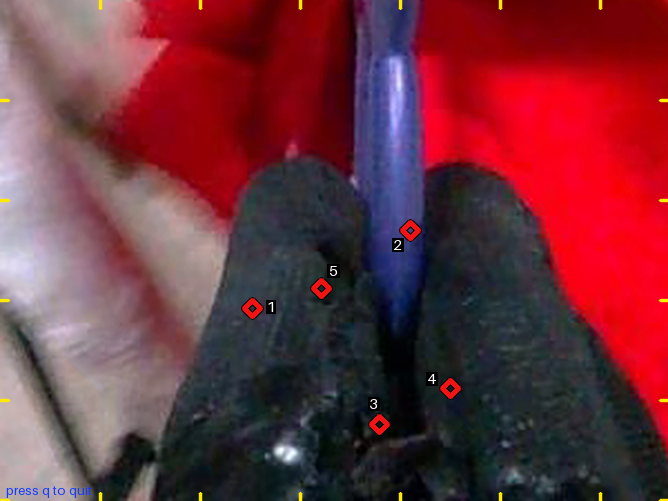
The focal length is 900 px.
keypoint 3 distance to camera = 65 mm
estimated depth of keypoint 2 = 78 mm
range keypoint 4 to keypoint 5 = 12 mm
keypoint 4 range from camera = 65 mm
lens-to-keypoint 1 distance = 68 mm
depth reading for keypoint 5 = 70 mm
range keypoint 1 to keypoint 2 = 17 mm
